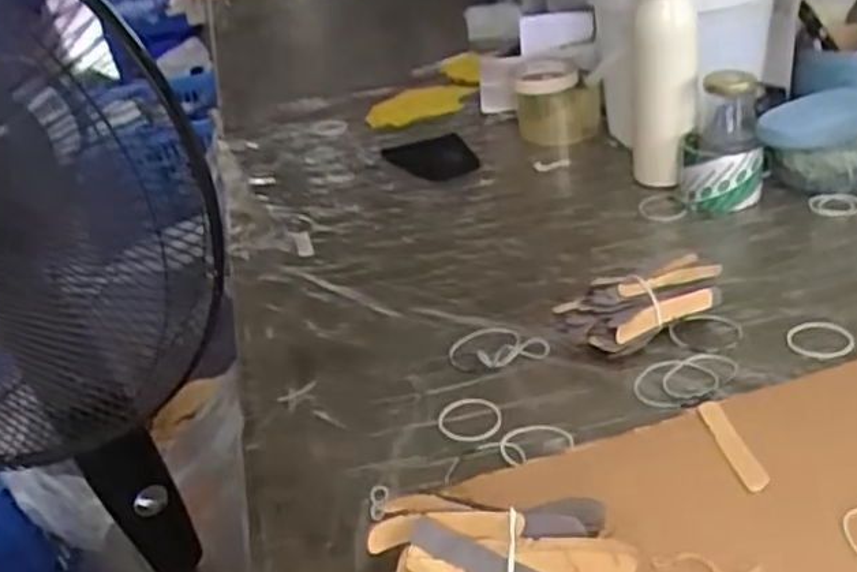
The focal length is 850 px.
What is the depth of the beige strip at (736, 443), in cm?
55.4
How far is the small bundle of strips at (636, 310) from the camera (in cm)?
67.3
